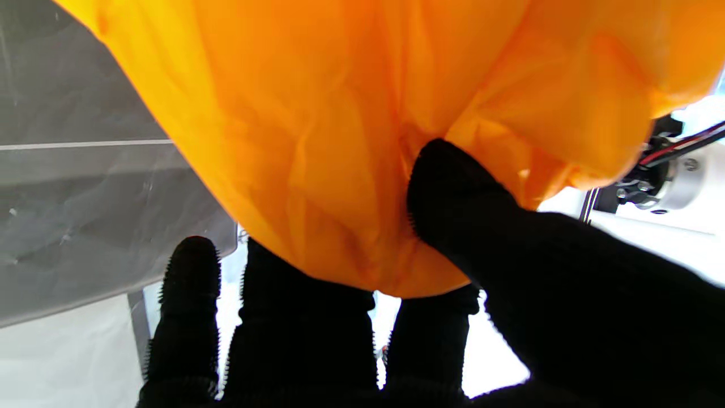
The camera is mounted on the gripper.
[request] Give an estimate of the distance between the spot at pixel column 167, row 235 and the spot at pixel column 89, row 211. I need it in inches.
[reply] Somewhere around 4.4 inches.
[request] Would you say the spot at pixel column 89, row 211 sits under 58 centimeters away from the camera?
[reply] Yes
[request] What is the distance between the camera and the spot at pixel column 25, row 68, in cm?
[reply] The spot at pixel column 25, row 68 sits about 33.6 centimeters away.
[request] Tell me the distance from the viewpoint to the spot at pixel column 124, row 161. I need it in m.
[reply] The depth is 0.431 meters.
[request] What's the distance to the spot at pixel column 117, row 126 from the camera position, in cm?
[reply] That's 41.5 centimeters.
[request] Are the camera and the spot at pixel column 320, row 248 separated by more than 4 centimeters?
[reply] Yes
